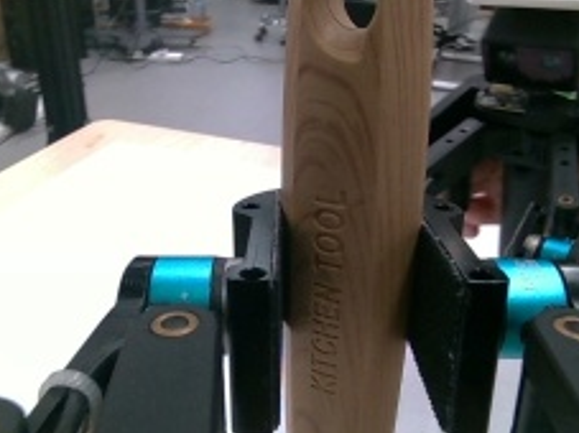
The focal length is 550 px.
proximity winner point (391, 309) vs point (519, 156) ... Point (391, 309)
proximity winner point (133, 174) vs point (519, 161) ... Point (519, 161)
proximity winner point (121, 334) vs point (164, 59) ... Point (121, 334)
